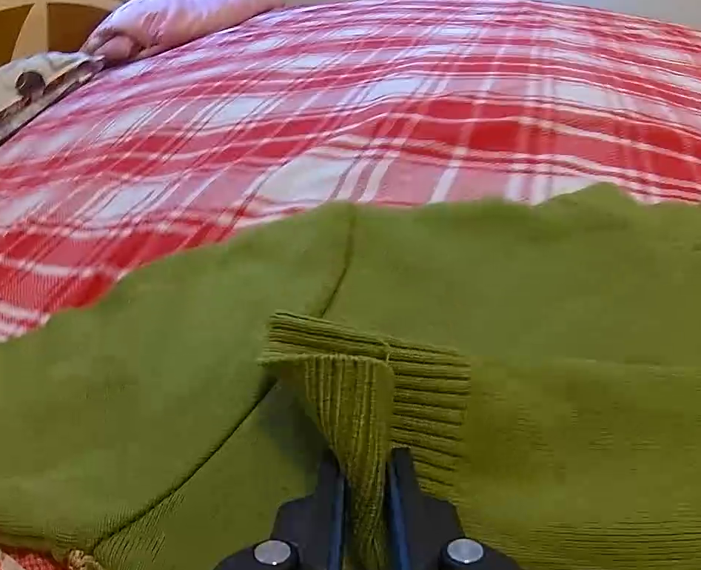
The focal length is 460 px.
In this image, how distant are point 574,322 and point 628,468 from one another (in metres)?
0.055

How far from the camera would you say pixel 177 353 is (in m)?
0.162

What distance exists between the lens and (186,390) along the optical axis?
146mm

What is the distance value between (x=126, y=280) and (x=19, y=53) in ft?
4.236

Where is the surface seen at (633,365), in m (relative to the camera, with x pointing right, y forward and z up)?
(0.089, 0.123, -0.023)

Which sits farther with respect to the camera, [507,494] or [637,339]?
[637,339]

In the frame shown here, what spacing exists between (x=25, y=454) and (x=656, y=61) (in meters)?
0.670

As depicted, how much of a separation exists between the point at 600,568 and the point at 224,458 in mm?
106

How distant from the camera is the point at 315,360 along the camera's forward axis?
0.372 feet

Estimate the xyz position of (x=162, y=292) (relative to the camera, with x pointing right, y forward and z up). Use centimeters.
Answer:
(-8.4, 19.4, -0.2)

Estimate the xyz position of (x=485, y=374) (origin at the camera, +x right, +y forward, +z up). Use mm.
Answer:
(38, 123, -25)

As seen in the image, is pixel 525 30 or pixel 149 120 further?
pixel 525 30

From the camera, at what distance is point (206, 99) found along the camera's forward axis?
1.498 feet

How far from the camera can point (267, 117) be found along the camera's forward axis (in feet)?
1.196

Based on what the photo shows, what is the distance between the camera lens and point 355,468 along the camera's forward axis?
0.331 feet

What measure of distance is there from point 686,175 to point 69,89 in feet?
3.668

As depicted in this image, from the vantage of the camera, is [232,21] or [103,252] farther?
[232,21]

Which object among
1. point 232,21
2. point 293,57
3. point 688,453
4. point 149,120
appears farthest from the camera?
point 232,21

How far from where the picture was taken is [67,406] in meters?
0.154

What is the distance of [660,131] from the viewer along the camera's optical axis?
10.12 inches

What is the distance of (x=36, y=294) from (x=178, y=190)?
11.5 cm

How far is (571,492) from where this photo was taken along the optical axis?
0.099 meters

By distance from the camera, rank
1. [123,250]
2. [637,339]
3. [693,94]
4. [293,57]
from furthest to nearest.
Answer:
[293,57] → [693,94] → [123,250] → [637,339]
